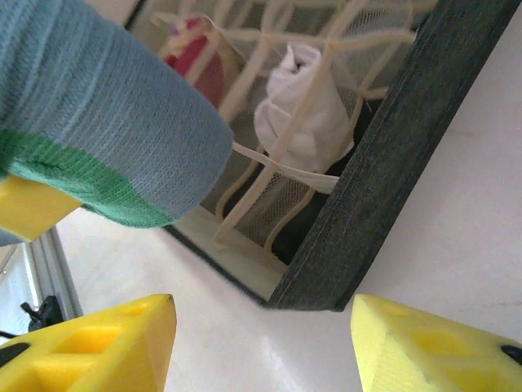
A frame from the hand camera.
If this photo were mirrored horizontally, on which side of the gripper would the rolled grey-blue sock seen at column 106, row 98 appear, left or right?
Right
Were the two exactly the same model, which would appear bigger in this gripper's view, the bundled white sock seen at column 306, row 114 or the rolled grey-blue sock seen at column 106, row 98?
The rolled grey-blue sock
If the camera may only move in a straight line, which of the rolled grey-blue sock seen at column 106, row 98 or the bundled white sock seen at column 306, row 114 is the longer trip to bump?
The bundled white sock
Suppose the rolled grey-blue sock seen at column 106, row 98 and the bundled white sock seen at column 306, row 114 swapped spots. In the image, which side of the rolled grey-blue sock seen at column 106, row 98 would the bundled white sock seen at column 306, row 114 then be on: right or left?
Left
If this photo were placed immediately to the left of another photo, would the dark-walled organizer box seen at column 391, row 163 be closer to the join than to this photo's outer edge?
Yes
